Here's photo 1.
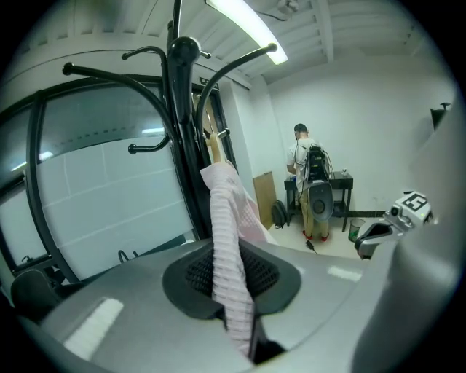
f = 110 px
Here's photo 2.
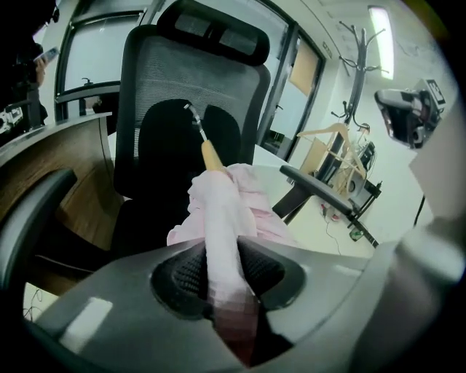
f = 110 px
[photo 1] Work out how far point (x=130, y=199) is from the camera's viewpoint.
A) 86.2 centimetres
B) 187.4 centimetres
A
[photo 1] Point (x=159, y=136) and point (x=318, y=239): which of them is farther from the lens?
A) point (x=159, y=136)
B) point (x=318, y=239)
B
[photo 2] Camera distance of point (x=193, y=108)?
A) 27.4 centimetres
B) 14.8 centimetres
A
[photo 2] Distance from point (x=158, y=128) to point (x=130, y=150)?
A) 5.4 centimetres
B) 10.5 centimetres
B
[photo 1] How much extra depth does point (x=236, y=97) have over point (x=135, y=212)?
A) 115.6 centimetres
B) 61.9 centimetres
B
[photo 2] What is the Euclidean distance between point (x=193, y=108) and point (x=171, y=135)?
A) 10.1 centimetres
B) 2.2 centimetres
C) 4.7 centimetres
A
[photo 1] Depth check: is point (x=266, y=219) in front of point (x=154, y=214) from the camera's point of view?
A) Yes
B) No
B
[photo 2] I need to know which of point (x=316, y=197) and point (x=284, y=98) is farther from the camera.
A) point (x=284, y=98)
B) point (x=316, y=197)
B
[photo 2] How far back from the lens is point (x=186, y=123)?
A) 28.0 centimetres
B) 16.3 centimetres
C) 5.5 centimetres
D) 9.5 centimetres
A
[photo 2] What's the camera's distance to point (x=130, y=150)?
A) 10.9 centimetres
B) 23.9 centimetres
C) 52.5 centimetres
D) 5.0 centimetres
B
